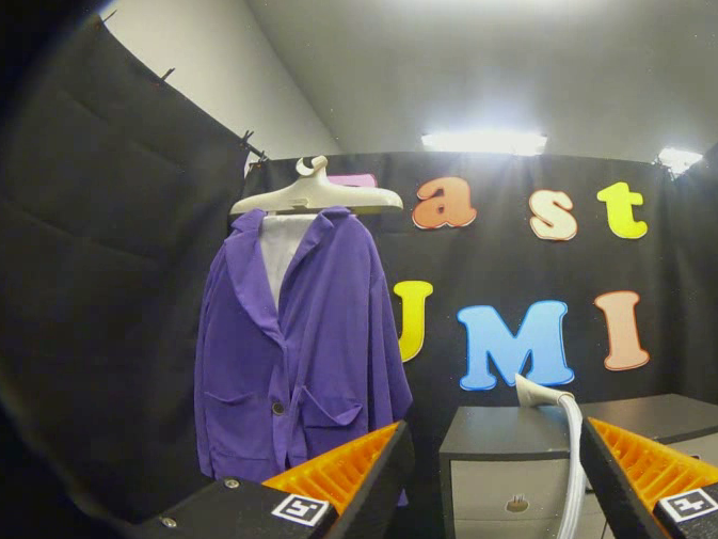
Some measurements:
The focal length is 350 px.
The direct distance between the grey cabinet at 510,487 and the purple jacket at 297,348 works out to 38.9 cm.
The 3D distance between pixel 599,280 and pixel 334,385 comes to 88.9 cm.
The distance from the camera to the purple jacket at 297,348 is 53.7 cm.
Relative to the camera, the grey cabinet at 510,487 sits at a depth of 35.8 cm.
